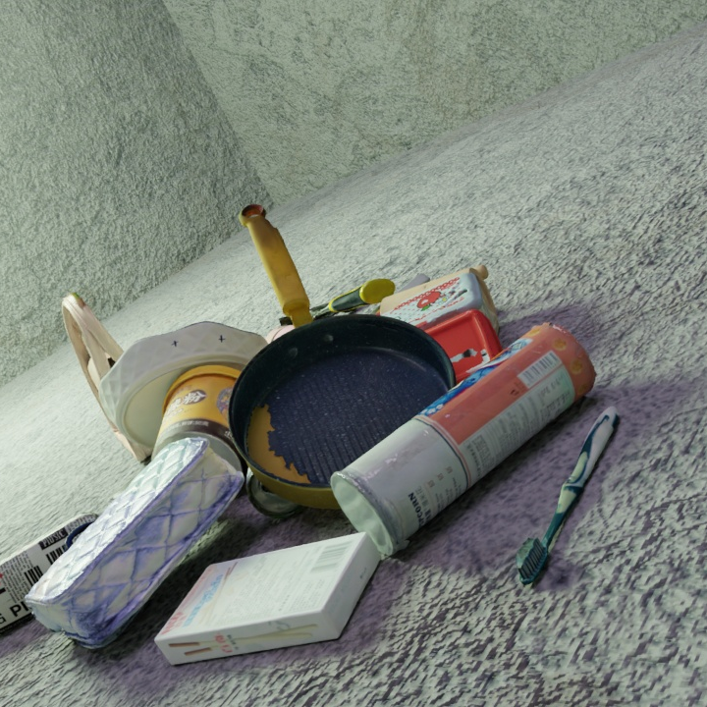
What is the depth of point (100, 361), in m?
1.177
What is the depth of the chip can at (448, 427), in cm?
68.3
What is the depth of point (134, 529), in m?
0.746
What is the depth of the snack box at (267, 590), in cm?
65.0
